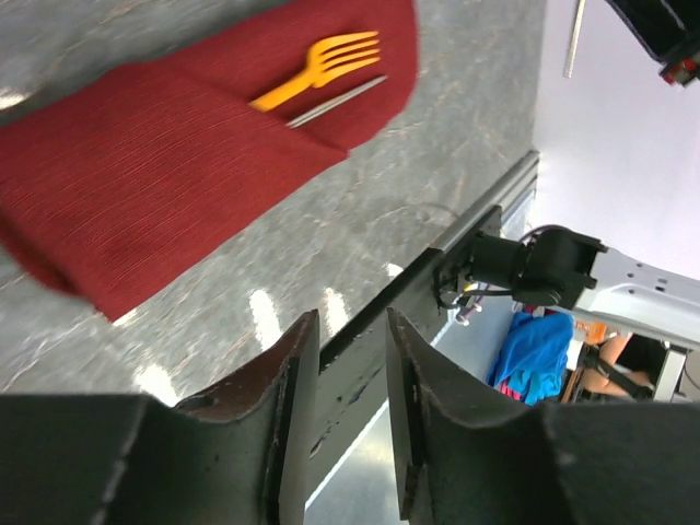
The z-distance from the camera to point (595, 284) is 452mm.
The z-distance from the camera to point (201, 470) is 50mm.
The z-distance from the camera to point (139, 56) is 183mm.
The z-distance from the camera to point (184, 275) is 228mm.
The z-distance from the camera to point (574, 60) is 643mm.
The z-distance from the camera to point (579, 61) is 641mm.
